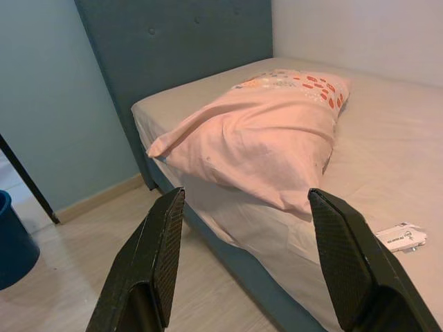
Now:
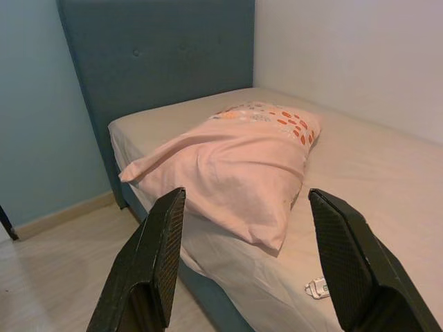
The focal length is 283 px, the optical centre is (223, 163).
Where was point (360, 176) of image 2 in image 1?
[395, 137]
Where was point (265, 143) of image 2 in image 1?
[291, 108]
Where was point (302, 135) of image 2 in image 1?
[330, 99]
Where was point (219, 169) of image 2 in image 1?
[246, 137]
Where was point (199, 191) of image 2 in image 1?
[226, 161]
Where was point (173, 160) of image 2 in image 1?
[198, 133]
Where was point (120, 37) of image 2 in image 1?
[135, 15]
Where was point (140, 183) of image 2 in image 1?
[167, 158]
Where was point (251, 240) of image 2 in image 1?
[283, 206]
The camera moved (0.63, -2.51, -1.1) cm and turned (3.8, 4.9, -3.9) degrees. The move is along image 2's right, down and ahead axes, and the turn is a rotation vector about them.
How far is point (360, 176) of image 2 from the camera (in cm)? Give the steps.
Same point in image 1: (395, 137)
Lens distortion: small
Corrected for the turn = (395, 137) rotated by (-3.8, -4.9, 3.9) degrees = (364, 167)
Shift in y = 167 - 176 = -9 px, too small to triangulate
Depth: about 77.6 cm
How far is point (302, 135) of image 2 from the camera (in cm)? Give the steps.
Same point in image 1: (330, 99)
Lens distortion: small
Corrected for the turn = (330, 99) rotated by (-3.8, -4.9, 3.9) degrees = (305, 126)
Shift in y = 126 - 135 = -9 px, too small to triangulate
Depth: about 77.4 cm
